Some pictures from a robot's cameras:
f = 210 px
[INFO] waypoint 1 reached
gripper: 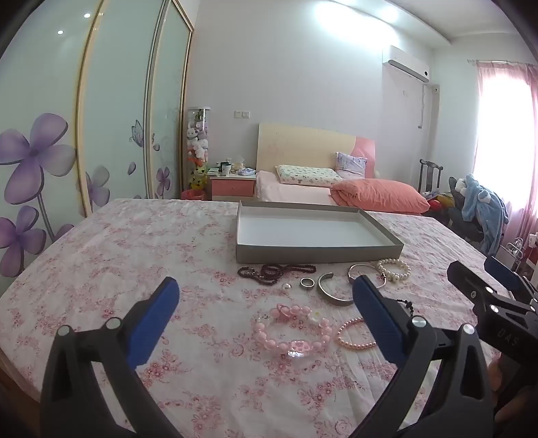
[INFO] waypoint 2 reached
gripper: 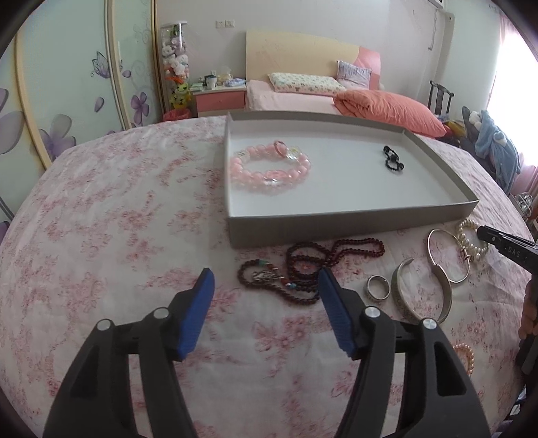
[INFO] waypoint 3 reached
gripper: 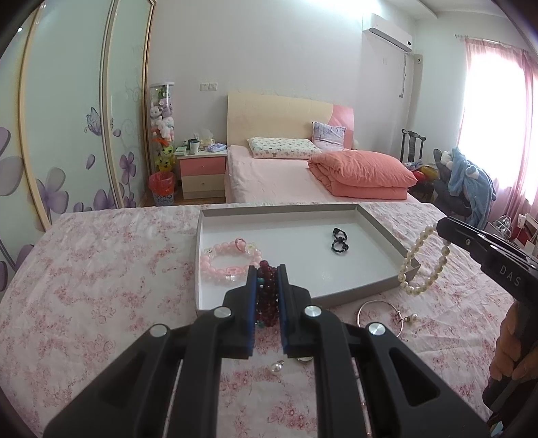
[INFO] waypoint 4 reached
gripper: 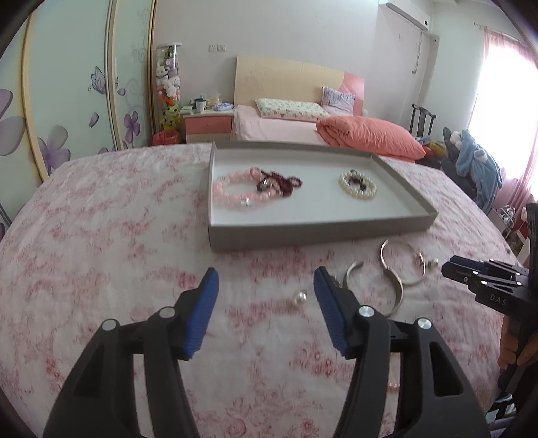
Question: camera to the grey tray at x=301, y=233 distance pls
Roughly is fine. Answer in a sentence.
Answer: The grey tray at x=301, y=233 is at a depth of 20 cm.

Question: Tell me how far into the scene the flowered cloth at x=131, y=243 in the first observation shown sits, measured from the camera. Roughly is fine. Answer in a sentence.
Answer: The camera sees the flowered cloth at x=131, y=243 in the first observation shown at a depth of 34 cm.

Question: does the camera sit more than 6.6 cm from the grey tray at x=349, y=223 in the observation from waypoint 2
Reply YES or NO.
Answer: YES

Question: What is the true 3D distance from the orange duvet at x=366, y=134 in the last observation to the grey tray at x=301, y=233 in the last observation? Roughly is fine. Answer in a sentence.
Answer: The orange duvet at x=366, y=134 in the last observation and the grey tray at x=301, y=233 in the last observation sit about 119 cm from each other.

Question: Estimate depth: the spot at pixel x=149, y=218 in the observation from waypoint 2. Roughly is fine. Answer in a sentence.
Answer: The camera's distance to the spot at pixel x=149, y=218 in the observation from waypoint 2 comes out to 17 cm.

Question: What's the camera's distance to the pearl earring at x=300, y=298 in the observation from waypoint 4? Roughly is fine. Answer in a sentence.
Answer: Measured from the camera, the pearl earring at x=300, y=298 in the observation from waypoint 4 is 17 cm away.

